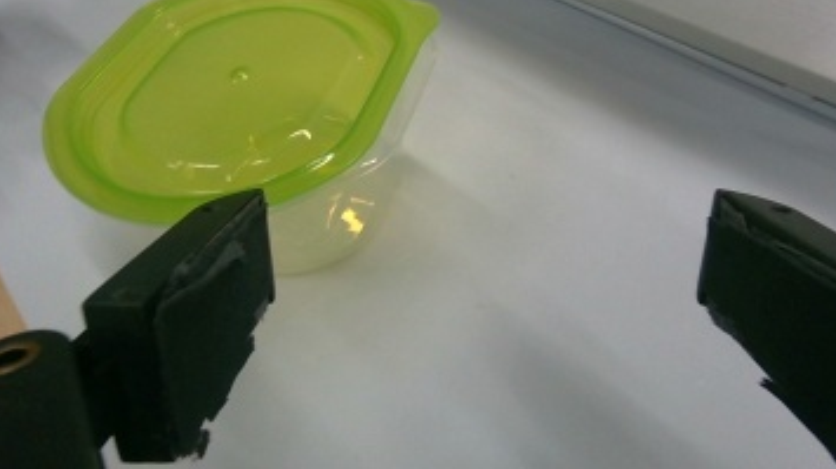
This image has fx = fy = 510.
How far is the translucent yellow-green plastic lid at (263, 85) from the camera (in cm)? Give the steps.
Actual size ≈ 11.6 cm
Edges: (46, 121), (410, 61)
Size in pixels = √((410 − 46)² + (121 − 61)²) = 369 px
Distance = focal length × actual size ÷ size in pixels = 510 × 11.6 ÷ 369 = 16.0 cm
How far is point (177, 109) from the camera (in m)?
0.161
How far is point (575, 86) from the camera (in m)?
0.213
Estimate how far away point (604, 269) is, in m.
0.165
